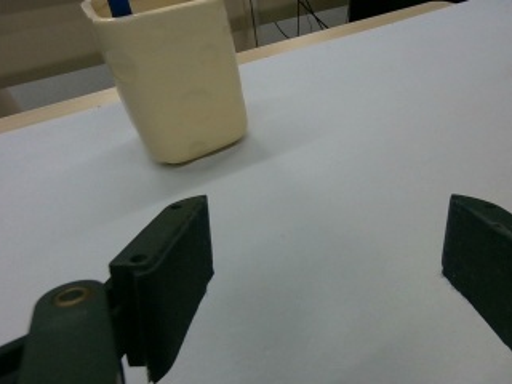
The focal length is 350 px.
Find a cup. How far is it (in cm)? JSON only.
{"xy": [165, 44], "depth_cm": 21.3}
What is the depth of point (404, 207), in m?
0.22
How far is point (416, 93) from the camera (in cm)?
33.5
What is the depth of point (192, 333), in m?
0.17
